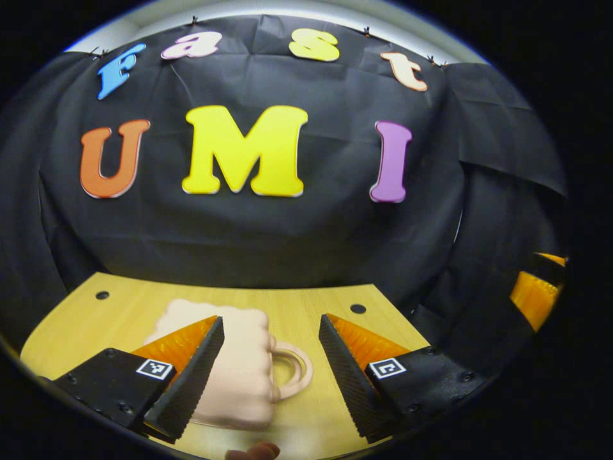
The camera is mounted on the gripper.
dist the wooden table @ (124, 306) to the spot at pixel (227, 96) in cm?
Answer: approximately 75.0 cm
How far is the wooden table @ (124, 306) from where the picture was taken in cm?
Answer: approximately 35.7 cm
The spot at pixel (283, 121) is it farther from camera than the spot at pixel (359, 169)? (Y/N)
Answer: N
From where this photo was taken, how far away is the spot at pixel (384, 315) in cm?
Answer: approximately 52.9 cm
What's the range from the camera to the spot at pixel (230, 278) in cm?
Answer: approximately 57.9 cm
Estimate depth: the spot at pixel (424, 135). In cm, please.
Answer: approximately 59.6 cm
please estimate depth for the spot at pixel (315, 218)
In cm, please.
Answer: approximately 58.7 cm
